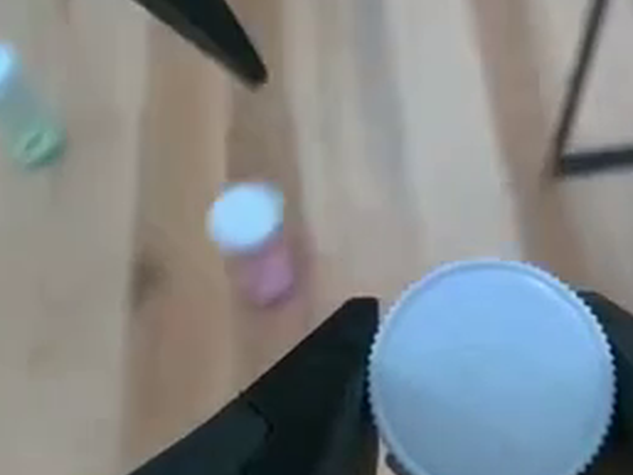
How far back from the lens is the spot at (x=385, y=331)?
The spot at (x=385, y=331) sits about 3.4 inches away.
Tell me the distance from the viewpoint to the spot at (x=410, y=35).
Its depth is about 16.4 inches.
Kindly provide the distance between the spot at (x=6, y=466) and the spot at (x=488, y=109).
Close to 10.4 inches.
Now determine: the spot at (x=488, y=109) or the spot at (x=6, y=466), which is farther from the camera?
Looks like the spot at (x=488, y=109).
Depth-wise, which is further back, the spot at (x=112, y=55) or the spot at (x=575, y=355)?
The spot at (x=112, y=55), I'd say.
